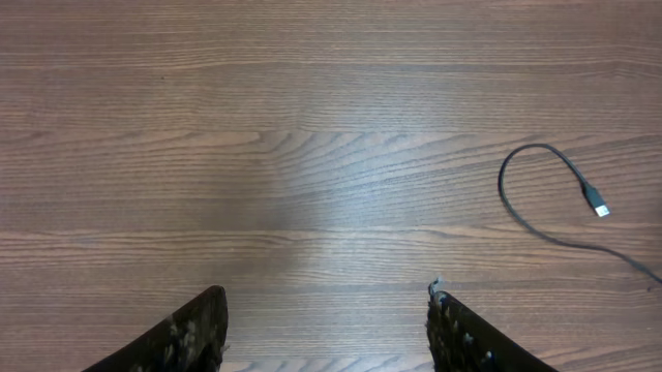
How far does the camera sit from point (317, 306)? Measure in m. 0.420 metres.
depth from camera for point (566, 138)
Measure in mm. 449 millimetres.
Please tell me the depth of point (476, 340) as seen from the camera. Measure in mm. 66 millimetres.
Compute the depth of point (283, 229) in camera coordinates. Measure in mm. 420 millimetres.
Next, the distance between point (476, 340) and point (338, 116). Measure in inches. 15.1 inches.
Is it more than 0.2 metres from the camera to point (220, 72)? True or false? True.
